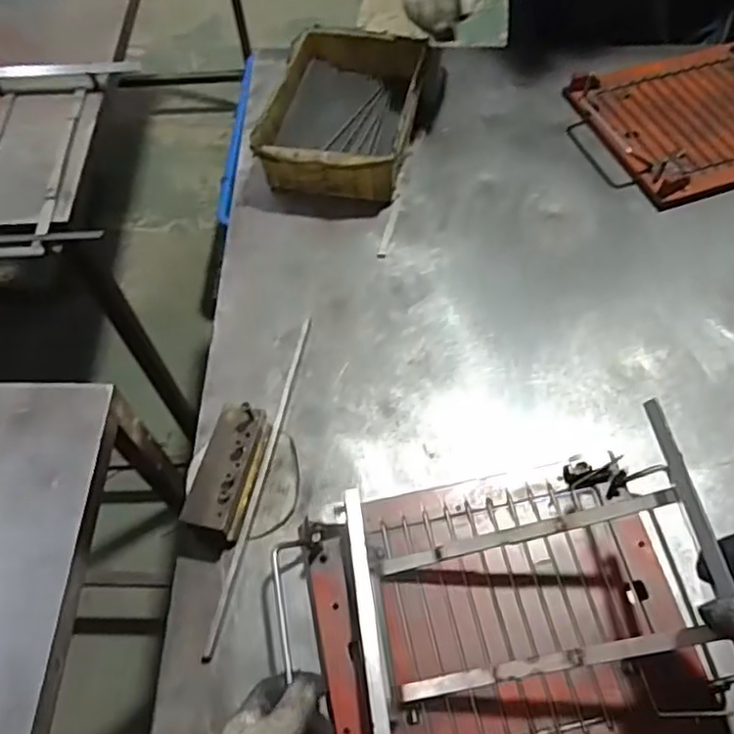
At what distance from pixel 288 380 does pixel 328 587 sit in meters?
0.221

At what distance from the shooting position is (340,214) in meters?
0.833

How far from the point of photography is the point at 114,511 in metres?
1.231

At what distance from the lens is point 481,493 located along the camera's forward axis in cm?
60.9

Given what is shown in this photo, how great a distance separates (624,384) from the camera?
26.63 inches

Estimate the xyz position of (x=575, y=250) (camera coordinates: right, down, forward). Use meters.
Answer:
(0.241, -0.135, 0.754)

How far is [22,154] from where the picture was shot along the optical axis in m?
0.766

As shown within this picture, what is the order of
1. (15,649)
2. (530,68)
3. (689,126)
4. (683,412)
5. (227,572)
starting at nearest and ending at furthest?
(15,649) → (227,572) → (683,412) → (689,126) → (530,68)

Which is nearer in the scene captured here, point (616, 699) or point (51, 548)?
point (51, 548)

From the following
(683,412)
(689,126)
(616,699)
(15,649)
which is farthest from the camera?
(689,126)

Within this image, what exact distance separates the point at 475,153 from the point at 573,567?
54.1 cm

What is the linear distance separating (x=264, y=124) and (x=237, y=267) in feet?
0.643

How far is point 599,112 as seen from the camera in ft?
2.825

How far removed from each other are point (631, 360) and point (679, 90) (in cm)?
45.5

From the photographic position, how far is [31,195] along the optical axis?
0.727 meters

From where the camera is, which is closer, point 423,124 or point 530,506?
point 530,506

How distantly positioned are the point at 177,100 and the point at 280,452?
5.684ft

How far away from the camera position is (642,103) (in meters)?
0.886

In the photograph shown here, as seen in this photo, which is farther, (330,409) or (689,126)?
(689,126)

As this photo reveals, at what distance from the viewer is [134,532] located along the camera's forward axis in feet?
4.124

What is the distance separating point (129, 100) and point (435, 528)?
1863 millimetres

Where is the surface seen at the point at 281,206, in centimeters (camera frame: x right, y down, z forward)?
(-11.1, -20.8, 84.4)

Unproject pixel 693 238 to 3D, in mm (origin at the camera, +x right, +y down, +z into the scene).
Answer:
(384, -151, 770)
